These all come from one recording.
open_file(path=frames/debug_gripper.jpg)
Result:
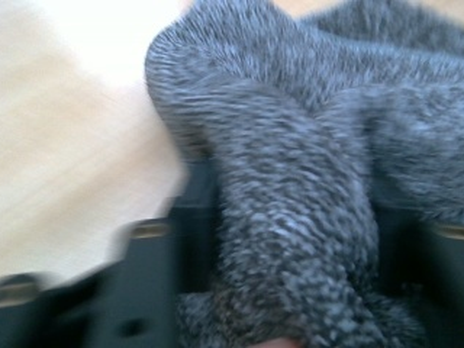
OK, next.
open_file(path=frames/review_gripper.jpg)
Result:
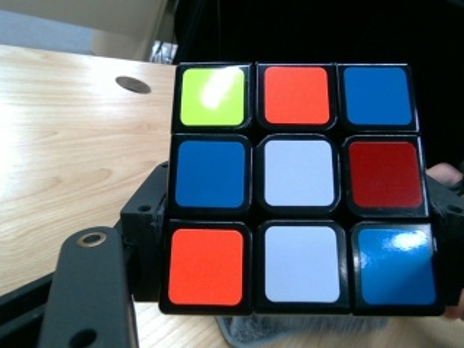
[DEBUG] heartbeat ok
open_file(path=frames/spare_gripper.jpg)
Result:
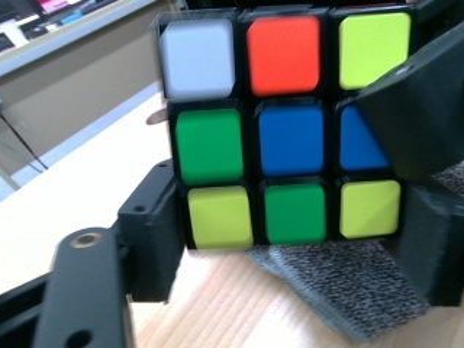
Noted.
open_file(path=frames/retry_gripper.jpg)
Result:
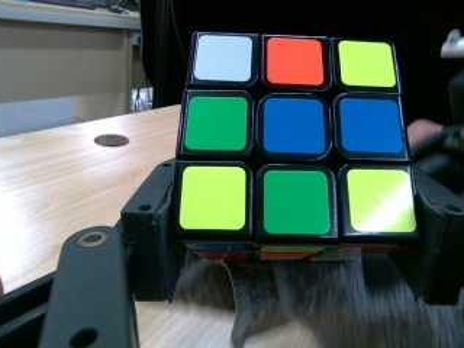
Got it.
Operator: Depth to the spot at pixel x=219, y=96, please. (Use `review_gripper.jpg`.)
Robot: 0.085 m
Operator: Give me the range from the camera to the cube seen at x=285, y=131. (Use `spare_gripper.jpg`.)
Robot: 0.076 m
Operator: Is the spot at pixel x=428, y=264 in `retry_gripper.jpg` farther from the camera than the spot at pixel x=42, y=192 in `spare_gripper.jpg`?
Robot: no
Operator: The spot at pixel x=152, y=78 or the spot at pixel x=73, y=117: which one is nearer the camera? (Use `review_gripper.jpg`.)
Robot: the spot at pixel x=73, y=117
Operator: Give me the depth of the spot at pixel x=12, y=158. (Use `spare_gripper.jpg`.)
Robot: 1.352 m
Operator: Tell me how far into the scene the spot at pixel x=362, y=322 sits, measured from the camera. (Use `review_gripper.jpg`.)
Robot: 0.259 m
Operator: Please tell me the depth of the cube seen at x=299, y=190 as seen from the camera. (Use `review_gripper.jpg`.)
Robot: 0.076 m
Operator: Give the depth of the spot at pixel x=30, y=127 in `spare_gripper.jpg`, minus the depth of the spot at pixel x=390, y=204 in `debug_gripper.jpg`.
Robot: 1.300 m
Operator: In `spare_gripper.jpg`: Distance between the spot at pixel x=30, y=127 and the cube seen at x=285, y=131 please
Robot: 1.573 m
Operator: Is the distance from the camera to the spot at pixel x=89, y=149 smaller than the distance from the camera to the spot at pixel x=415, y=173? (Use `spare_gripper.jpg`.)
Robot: no
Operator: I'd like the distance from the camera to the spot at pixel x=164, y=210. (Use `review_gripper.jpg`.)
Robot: 0.080 m
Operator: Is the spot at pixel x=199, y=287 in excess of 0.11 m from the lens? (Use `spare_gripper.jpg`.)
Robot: yes
